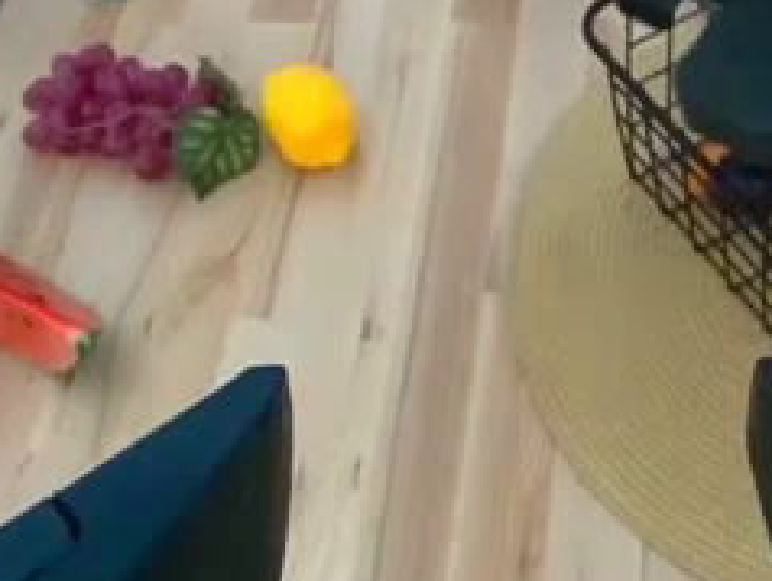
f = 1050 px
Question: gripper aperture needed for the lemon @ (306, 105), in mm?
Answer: 51 millimetres

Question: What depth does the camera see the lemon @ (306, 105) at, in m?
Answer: 0.585 metres

